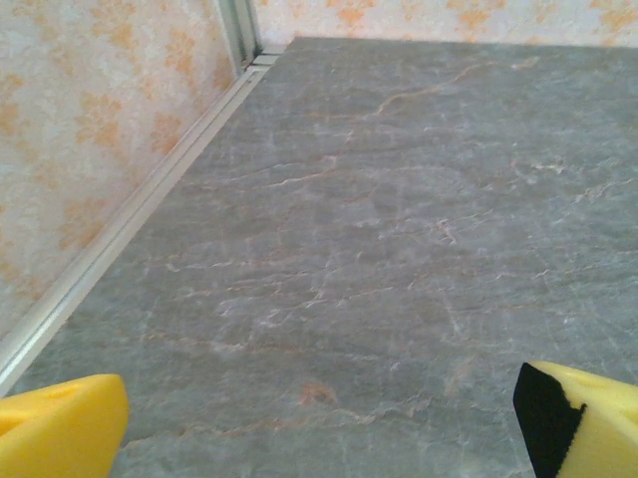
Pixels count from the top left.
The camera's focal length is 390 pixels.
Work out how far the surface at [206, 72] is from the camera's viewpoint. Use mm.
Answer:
~493 millimetres.
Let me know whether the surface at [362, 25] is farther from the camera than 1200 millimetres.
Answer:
No.
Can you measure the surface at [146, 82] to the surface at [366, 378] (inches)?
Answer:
~14.4 inches.
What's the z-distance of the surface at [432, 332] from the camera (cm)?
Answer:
~22.2 centimetres.
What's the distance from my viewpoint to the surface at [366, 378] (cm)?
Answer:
~20.8 centimetres.
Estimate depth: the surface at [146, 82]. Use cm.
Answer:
~40.1 centimetres.
